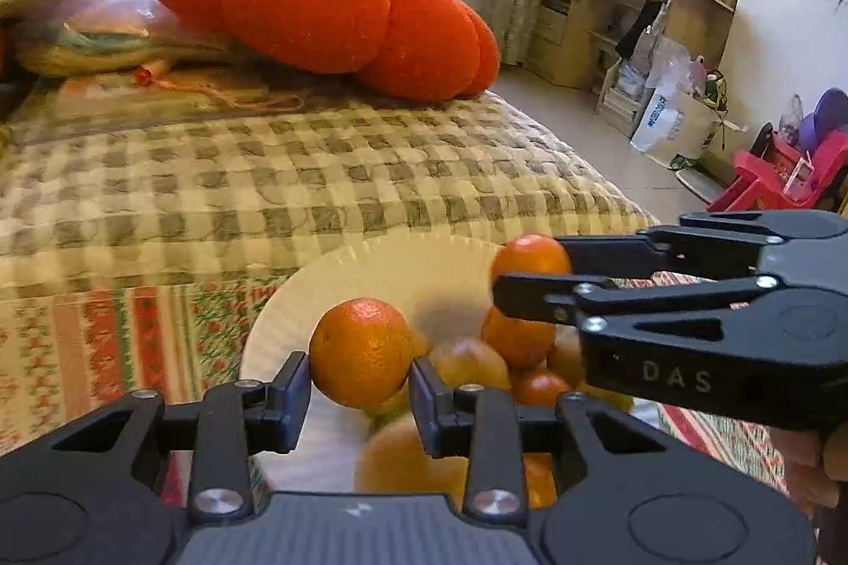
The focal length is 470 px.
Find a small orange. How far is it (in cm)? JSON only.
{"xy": [360, 344], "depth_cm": 14.3}
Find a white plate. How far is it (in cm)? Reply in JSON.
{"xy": [434, 276], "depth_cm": 28.4}
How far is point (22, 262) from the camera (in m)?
0.214
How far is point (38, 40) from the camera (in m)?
0.352
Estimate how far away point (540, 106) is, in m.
1.794
